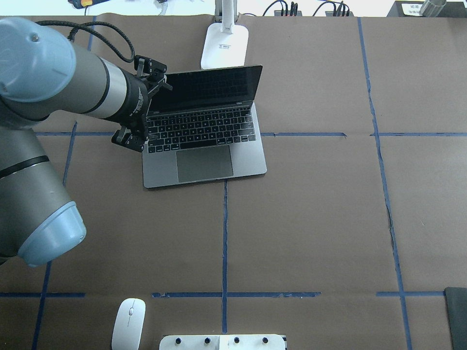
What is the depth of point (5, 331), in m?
0.72
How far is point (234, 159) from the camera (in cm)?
86.5
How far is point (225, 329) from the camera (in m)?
0.73
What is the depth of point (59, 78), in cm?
37.7
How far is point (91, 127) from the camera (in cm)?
89.8
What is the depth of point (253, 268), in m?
0.78
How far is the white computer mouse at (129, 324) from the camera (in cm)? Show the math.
Physical span ≈ 5.8 cm
Endpoints: (115, 322), (143, 327)
Span in the image = √((143 - 115)² + (327 - 322)²) = 28 px
Focal length ≈ 340 px
Distance from the camera = focal length × physical span / span in the image = 340 × 5.8 / 28 = 70.4 cm
